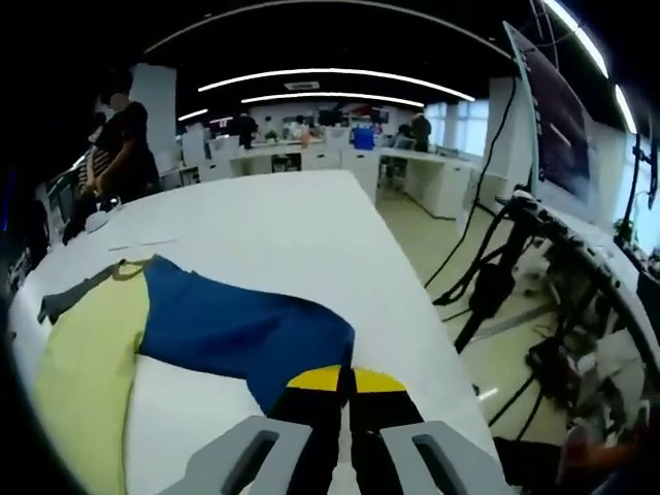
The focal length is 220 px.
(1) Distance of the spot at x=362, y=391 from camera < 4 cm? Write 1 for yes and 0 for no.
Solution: 0
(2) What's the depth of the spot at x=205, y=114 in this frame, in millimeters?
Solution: 3435
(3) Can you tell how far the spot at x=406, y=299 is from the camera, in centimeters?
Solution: 25
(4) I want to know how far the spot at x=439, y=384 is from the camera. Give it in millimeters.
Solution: 150
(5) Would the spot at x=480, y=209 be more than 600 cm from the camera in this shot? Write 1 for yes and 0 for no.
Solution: 0
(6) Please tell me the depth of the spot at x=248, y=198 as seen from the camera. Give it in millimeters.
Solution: 554
